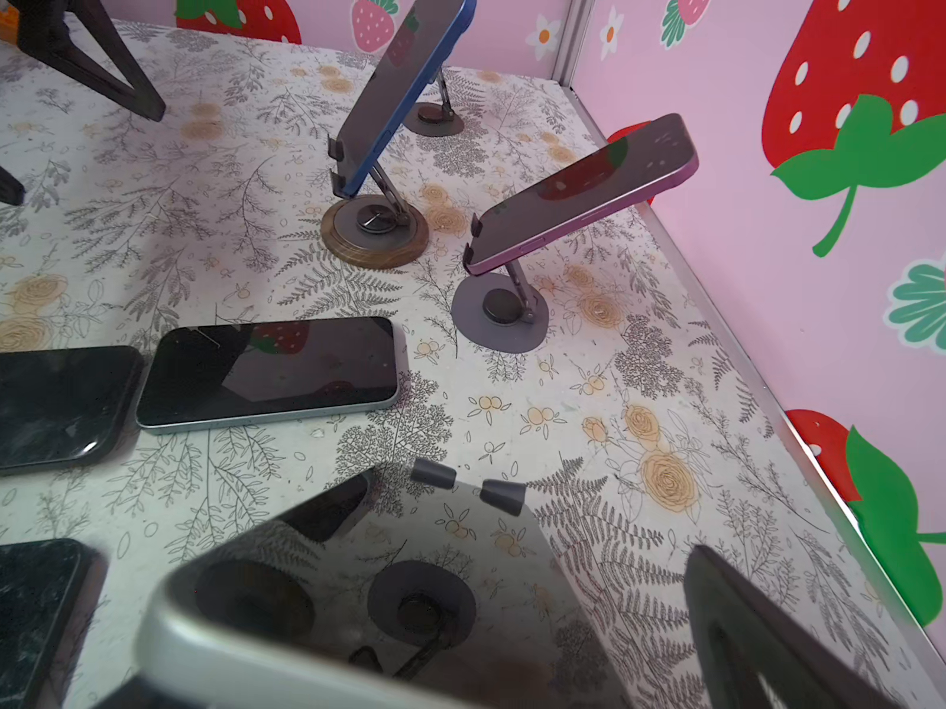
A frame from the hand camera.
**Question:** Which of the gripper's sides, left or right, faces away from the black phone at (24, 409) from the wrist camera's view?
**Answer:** right

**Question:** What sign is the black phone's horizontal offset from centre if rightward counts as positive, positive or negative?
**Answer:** negative

